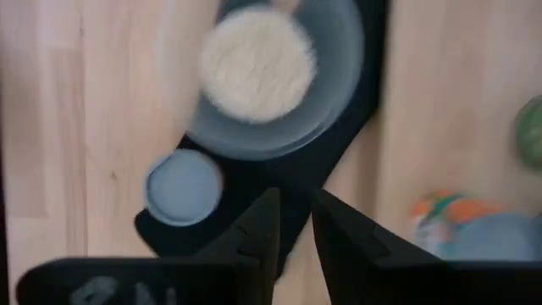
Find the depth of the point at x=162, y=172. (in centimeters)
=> 23.7cm
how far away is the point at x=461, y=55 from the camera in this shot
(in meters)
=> 0.215m
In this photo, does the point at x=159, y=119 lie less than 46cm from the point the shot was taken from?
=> Yes
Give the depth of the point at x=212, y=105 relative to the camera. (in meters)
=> 0.250m
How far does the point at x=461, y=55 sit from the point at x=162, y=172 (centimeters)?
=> 26.4cm
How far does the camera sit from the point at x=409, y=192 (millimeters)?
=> 229mm
